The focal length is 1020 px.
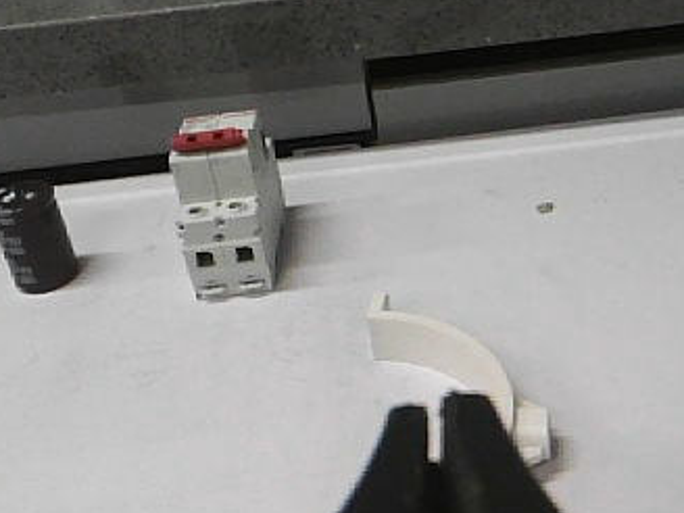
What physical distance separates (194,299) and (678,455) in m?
0.227

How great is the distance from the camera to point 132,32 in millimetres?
539

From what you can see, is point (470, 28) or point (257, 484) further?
point (470, 28)

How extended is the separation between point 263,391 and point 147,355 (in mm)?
61

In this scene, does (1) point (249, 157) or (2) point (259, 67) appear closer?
(1) point (249, 157)

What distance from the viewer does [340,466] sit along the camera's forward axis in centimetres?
37.0

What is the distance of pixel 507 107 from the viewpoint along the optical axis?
56.7cm

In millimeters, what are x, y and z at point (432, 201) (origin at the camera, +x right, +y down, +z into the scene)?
(46, -28, 518)

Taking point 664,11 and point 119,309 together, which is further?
point 664,11

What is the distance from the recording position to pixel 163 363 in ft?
1.436

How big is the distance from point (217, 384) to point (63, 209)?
19.5 cm

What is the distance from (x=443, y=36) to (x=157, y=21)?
14.7cm

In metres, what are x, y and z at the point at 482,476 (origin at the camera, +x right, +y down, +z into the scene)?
(0.013, 0.020, 0.094)

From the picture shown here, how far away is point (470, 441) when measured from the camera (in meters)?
0.101

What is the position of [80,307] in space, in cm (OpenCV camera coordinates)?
(-11.8, 2.3, 48.4)

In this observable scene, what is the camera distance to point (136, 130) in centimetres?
57.9

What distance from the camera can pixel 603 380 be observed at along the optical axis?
383 mm

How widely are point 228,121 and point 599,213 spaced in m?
0.179

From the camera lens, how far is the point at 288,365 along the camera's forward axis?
42.3cm

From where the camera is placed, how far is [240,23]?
53.2 cm

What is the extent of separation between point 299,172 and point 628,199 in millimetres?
181

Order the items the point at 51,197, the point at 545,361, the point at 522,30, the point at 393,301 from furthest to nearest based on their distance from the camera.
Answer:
the point at 522,30 → the point at 51,197 → the point at 393,301 → the point at 545,361

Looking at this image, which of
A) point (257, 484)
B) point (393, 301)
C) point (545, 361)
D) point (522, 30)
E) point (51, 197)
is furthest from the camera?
point (522, 30)
